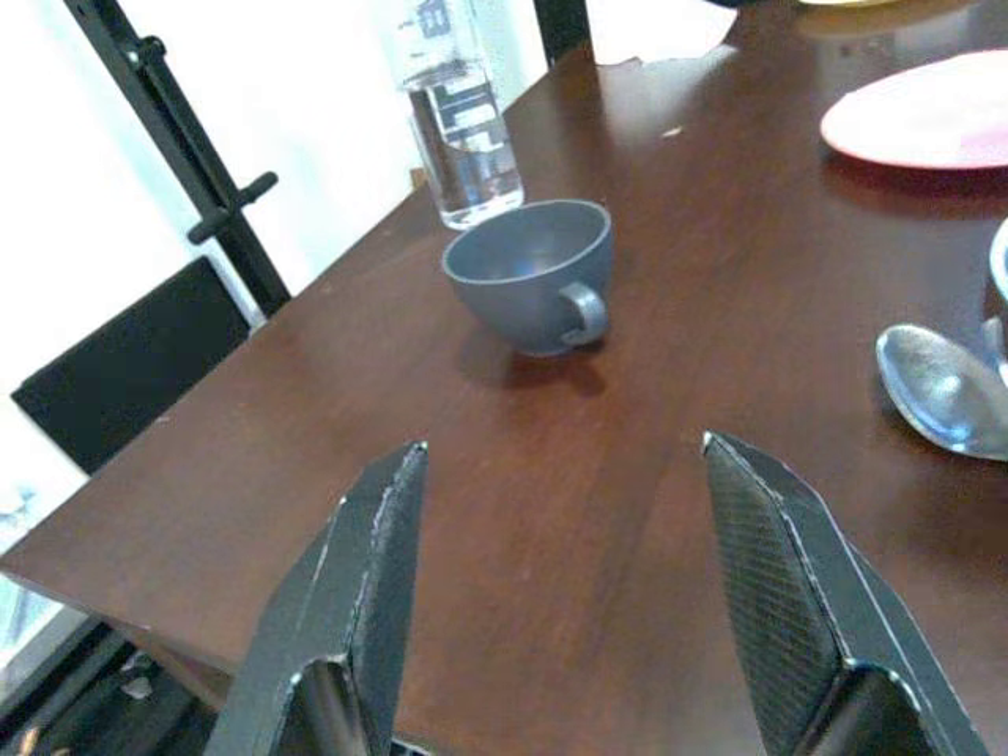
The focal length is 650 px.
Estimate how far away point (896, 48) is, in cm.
61.1
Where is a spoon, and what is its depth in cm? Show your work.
Pixel: (944, 392)
Opposite edges: (919, 432), (974, 355)
Apparent size = sqrt((974 - 919)^2 + (432 - 355)^2) = 95 px
True size: about 3.7 cm
Distance from the camera = focal length * true size / apparent size = 650 * 3.7 / 95 = 25.3 cm
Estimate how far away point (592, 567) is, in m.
0.252
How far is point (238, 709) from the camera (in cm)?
6.2
